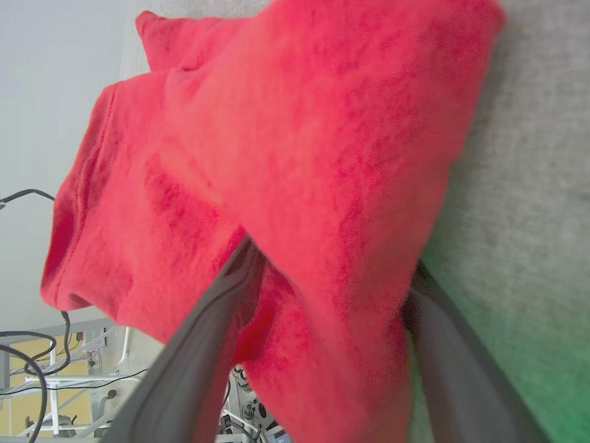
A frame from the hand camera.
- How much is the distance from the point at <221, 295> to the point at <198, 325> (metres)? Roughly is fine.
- 0.01 metres
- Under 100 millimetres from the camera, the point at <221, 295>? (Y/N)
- Y
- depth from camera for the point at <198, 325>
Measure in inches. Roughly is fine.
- 3 inches
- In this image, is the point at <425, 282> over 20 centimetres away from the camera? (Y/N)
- N
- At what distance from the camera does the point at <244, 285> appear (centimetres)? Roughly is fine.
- 8 centimetres
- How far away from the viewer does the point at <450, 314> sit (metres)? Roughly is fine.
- 0.07 metres
